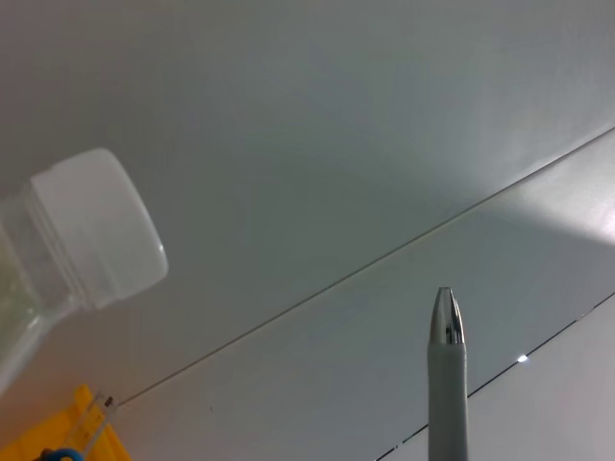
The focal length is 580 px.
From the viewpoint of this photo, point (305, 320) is 631 mm away.
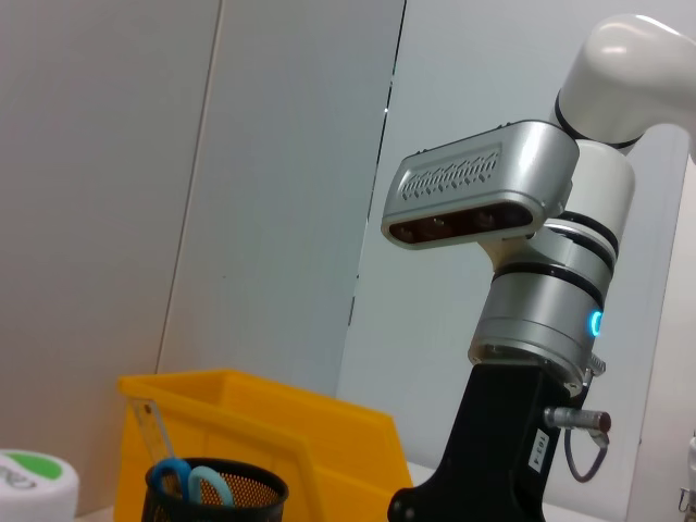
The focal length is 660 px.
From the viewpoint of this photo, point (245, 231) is 703 mm away.
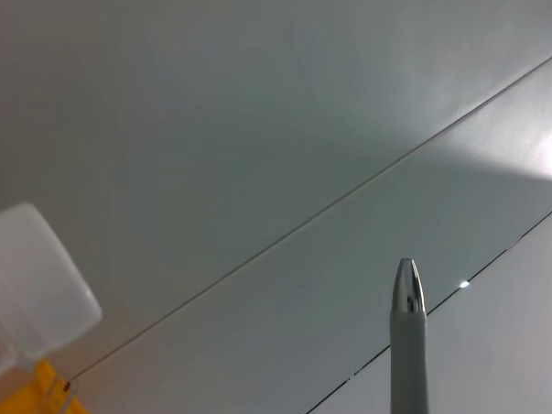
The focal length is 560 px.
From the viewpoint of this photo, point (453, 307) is 1006 mm away.
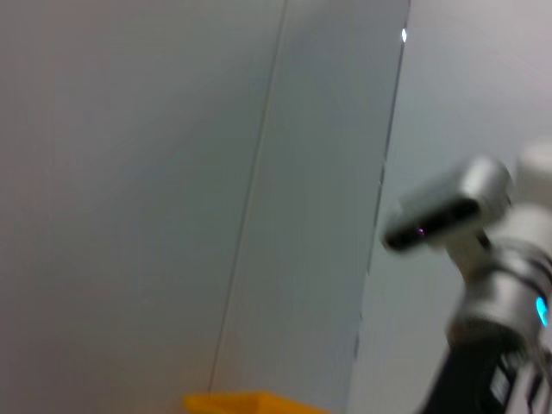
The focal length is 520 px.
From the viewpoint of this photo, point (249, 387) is 715 mm away.
